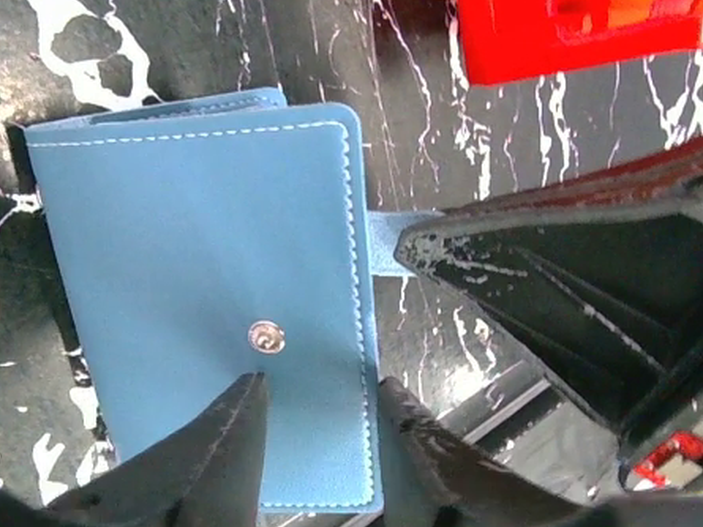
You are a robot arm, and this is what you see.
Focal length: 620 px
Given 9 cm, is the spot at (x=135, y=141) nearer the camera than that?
no

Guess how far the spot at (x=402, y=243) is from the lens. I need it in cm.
about 18.4 cm

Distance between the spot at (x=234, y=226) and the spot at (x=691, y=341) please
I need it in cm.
about 10.7 cm

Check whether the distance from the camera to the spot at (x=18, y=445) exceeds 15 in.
no

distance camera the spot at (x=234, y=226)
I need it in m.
about 0.136 m

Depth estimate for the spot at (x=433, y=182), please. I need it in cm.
about 24.1 cm

